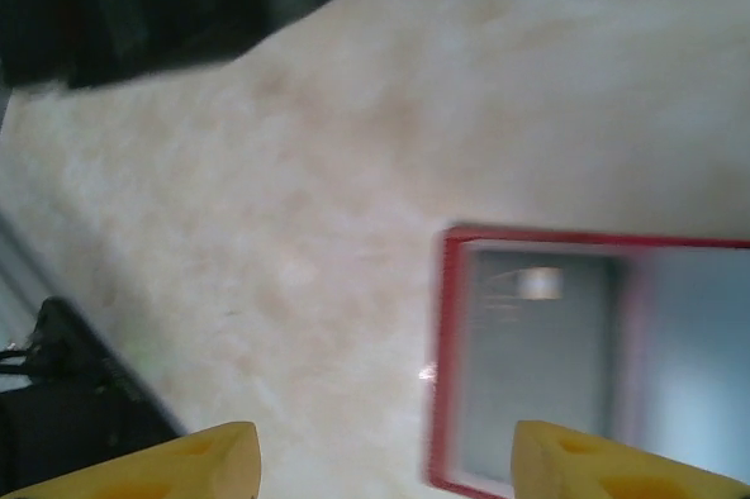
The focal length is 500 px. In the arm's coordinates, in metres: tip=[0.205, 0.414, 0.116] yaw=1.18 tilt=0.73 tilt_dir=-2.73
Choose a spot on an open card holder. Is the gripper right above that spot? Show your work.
Open card holder: pixel (573, 367)
Going straight down, the gripper lands at: (538, 360)
Error right in the picture: about 0.012 m
Error up in the picture: about -0.001 m
Picture right, in the arm's axes = (cos(yaw), sin(yaw)) = (cos(1.18), sin(1.18)) = (0.381, 0.925)
Picture up, in the arm's axes = (-sin(yaw), cos(yaw)) = (-0.925, 0.381)
Move = error right * picture right + error up * picture up = 0.012 * (0.381, 0.925) + (-0.001) * (-0.925, 0.381) = (0.005, 0.011) m
Goal = tip + move = (0.205, 0.414) + (0.005, 0.011) = (0.210, 0.425) m
Length of the move = sqrt(0.005^2 + 0.011^2) = 0.012 m
Lined up (within 0.02 m)? 0.012 < 0.02, so yes
